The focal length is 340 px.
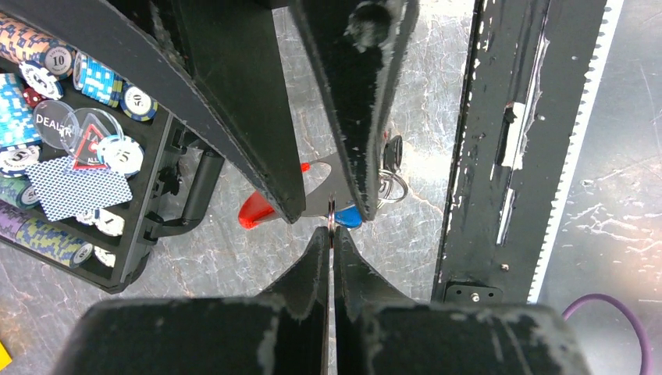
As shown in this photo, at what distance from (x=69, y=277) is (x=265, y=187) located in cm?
53.9

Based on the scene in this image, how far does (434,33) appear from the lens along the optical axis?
0.342 meters

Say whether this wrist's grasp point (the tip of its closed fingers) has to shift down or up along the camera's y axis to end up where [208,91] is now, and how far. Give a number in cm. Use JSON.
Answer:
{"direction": "up", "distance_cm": 4.1}

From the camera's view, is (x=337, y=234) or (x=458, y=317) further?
(x=337, y=234)

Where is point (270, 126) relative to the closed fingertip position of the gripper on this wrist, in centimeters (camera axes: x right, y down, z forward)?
(-1.9, -3.9, -4.0)

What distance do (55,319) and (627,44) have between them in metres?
0.817

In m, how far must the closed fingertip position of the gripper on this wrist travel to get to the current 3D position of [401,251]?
0.297

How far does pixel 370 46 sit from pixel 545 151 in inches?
14.88

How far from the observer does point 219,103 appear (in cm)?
8.2

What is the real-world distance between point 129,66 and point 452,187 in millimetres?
371

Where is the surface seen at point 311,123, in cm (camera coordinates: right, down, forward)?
(-2.9, -7.3, 38.3)

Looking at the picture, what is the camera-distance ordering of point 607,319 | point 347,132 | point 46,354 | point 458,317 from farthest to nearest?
point 46,354, point 607,319, point 347,132, point 458,317

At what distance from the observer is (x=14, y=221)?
1.252ft

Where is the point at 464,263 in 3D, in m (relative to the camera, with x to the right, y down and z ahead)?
(0.160, 0.094, 0.422)

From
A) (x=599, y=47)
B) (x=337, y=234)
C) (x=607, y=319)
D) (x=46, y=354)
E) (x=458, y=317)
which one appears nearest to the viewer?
(x=458, y=317)

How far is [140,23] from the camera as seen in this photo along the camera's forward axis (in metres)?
0.062

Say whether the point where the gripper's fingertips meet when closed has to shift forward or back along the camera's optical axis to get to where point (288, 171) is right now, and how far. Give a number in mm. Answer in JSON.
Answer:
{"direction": "back", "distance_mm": 28}

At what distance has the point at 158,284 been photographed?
476mm

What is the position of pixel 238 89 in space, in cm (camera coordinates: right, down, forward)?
(-2.6, -2.7, 9.1)

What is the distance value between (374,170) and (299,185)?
3.9 cm

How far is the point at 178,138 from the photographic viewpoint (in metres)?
0.347

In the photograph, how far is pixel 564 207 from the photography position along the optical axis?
387 mm

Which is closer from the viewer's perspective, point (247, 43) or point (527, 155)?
point (247, 43)

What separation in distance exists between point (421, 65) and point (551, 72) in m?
0.131

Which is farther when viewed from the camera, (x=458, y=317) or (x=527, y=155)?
(x=527, y=155)

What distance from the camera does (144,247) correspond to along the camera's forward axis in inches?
16.28

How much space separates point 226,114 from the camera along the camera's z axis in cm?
8.6
